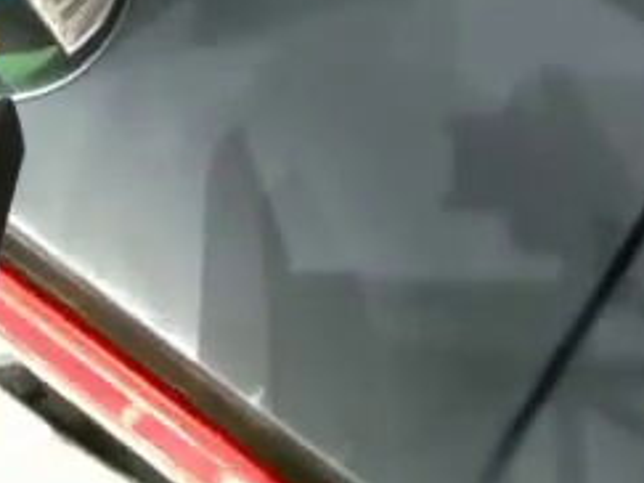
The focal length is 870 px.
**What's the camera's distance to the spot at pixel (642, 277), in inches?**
8.7 in.

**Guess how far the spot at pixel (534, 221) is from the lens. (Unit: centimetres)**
22.2 cm.

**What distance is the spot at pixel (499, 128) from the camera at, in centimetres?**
22.6 cm.

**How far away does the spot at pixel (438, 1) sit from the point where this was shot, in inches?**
9.2 in.

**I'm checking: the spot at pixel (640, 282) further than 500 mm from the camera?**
No.

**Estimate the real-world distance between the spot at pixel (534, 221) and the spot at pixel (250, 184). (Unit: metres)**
0.073 m.

